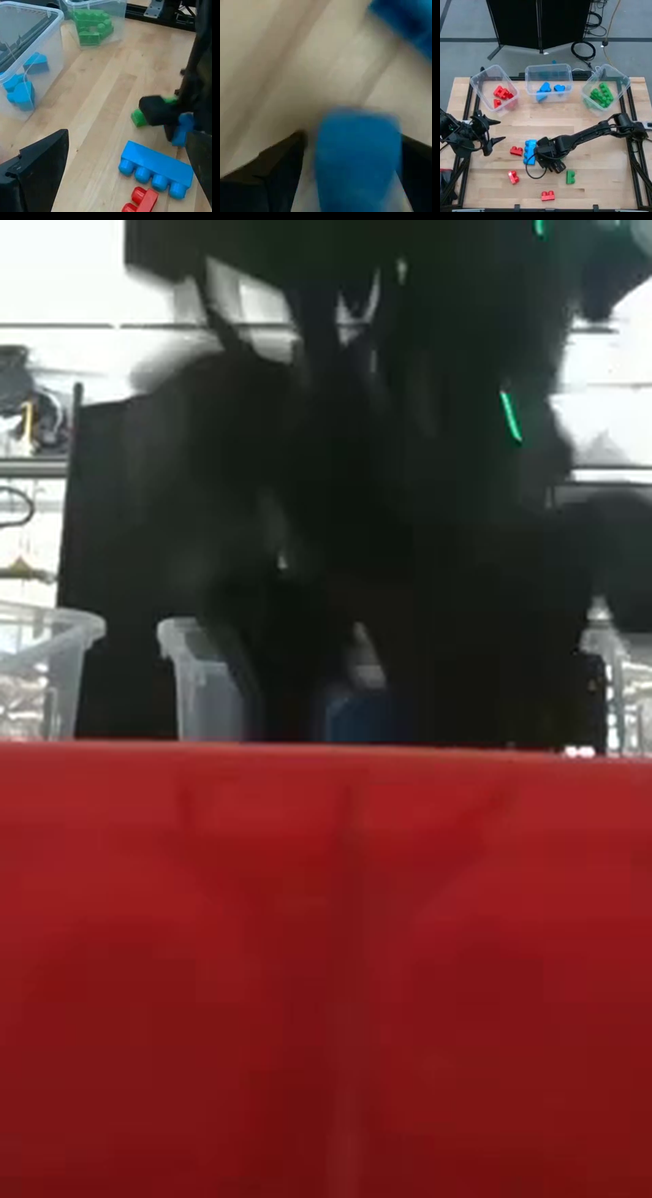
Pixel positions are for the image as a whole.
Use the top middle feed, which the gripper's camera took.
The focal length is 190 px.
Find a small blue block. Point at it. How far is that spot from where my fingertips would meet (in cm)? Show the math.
Where the fingertips would meet: pixel (347, 139), depth ≈ 10.9 cm
Small blue block: pixel (357, 154), depth ≈ 8.9 cm
Ahead = object depth - fingertip depth = 8.9 - 10.9 = -2.0 cm
Right of the fingertips ≈ 0.3 cm
Down from the fingertips ≈ 0.4 cm
Distance = sqrt(ahead^2 + right^2 + down^2) = sqrt((-2.0)^2 + 0.3^2 + 0.4^2) = 2.1 cm
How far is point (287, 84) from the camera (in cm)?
10.6
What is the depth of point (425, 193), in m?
0.071
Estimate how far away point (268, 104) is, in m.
0.107
